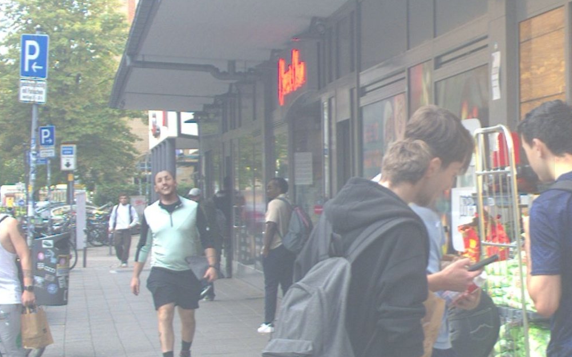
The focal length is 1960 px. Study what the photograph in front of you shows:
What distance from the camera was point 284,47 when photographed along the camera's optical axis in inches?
1010

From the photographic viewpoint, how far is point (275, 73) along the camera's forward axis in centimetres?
2819

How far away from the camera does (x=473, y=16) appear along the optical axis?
1416cm

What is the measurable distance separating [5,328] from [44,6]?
6442cm

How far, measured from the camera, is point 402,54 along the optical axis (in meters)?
17.4

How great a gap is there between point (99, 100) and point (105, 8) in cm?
367

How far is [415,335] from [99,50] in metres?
73.0

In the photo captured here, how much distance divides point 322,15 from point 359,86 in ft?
4.48

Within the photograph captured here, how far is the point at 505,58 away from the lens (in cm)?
1291

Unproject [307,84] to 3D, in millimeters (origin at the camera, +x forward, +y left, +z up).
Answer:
(24119, -267, 1156)

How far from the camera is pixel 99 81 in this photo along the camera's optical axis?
80.3 m

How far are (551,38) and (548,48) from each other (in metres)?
0.23

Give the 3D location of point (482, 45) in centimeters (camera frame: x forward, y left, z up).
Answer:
(1381, -139, 94)

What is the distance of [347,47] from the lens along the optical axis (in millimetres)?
21557

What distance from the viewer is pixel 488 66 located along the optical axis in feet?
44.4

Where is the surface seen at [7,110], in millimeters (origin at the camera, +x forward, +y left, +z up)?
(78844, 11157, 2673)

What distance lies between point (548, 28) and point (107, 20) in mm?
66876

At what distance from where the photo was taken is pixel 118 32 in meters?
79.0
